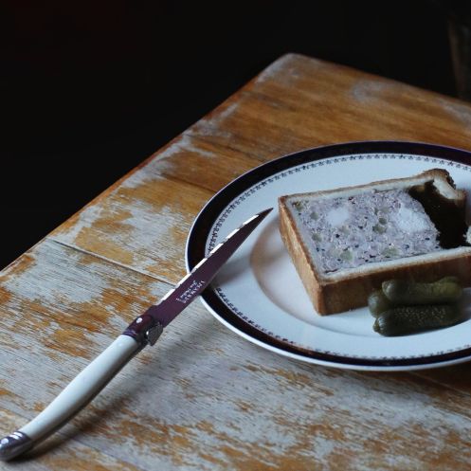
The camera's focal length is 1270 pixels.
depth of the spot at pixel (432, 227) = 81 cm
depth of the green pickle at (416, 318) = 75 cm
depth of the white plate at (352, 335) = 75 cm
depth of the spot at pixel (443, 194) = 85 cm
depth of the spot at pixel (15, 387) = 73 cm
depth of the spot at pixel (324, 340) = 74 cm
